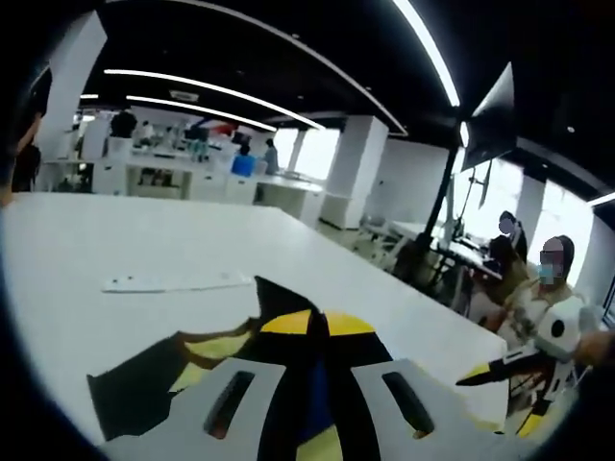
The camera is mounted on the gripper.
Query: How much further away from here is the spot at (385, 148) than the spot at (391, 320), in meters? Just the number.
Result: 4.37
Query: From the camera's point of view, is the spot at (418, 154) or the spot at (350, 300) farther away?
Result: spot at (418, 154)
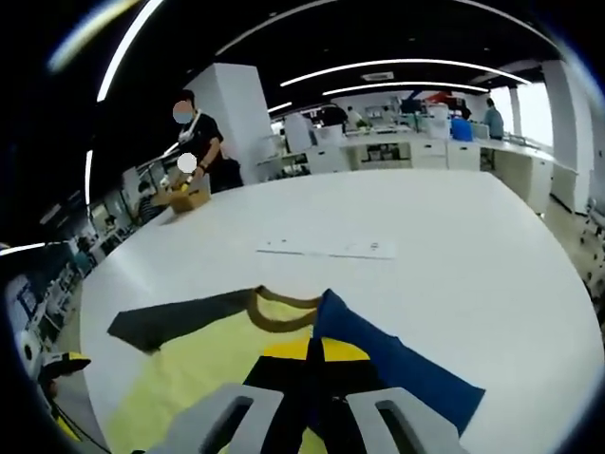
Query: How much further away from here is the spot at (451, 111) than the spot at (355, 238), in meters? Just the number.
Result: 2.69
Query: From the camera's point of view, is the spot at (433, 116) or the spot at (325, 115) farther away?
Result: spot at (325, 115)
